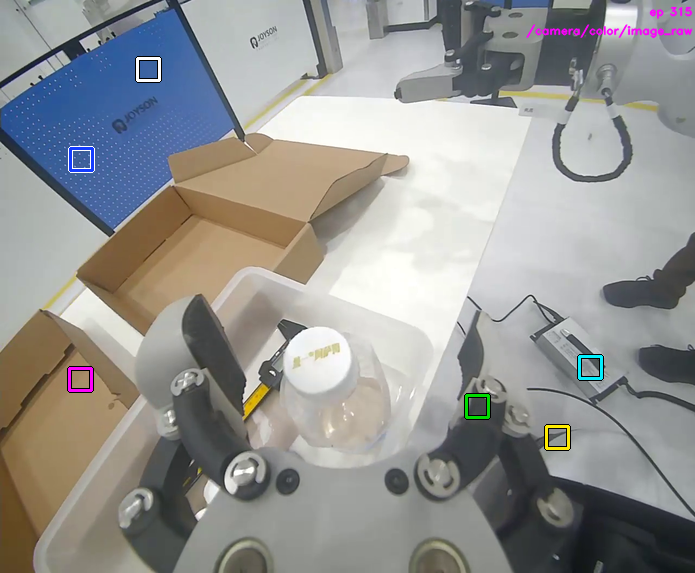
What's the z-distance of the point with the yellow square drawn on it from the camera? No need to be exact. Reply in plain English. Roughly 0.57 metres.
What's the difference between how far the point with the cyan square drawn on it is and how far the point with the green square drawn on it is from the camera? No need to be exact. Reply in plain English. Just about 0.71 metres.
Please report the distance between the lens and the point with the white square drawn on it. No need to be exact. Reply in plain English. About 1.71 metres from the camera.
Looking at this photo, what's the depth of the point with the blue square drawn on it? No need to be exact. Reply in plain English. Maybe 1.61 metres.
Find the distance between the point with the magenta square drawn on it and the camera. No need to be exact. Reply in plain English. Roughly 0.35 metres.
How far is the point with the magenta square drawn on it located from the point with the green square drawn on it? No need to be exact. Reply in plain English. My estimate is 0.51 metres.
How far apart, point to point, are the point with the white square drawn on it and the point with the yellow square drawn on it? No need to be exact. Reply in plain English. About 2.95 metres.
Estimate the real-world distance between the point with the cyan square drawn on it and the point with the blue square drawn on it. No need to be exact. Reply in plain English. Roughly 2.92 metres in a straight line.
